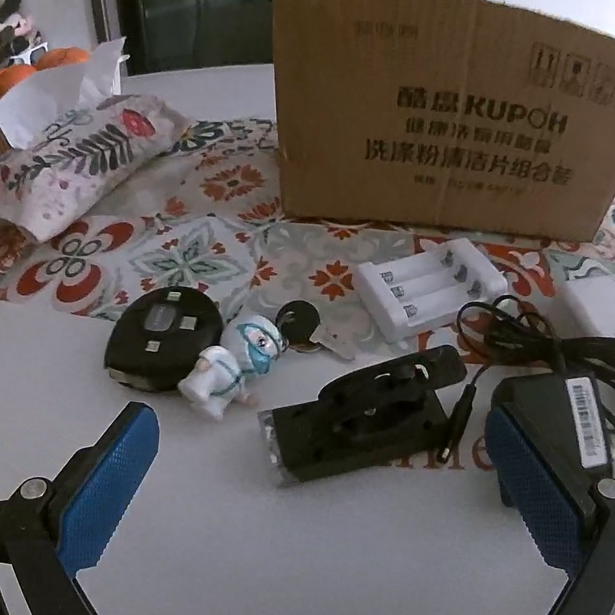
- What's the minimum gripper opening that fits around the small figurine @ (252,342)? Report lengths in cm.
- Roughly 2.3 cm.
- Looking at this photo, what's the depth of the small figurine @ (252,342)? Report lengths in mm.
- Roughly 162 mm.
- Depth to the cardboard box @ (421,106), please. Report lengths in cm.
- Roughly 18.6 cm.
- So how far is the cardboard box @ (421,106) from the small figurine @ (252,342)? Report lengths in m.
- Roughly 0.144 m.
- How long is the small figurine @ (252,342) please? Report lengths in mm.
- Roughly 48 mm.
